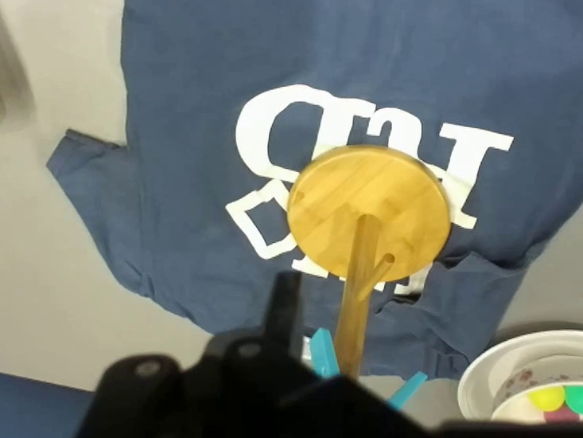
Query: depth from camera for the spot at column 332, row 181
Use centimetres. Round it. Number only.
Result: 56
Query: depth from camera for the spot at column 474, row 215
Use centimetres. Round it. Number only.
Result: 56
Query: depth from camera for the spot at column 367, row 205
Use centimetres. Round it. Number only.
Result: 57
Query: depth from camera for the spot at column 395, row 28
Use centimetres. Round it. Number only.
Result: 48
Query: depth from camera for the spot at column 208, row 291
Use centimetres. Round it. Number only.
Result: 71
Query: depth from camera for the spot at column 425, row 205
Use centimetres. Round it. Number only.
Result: 55
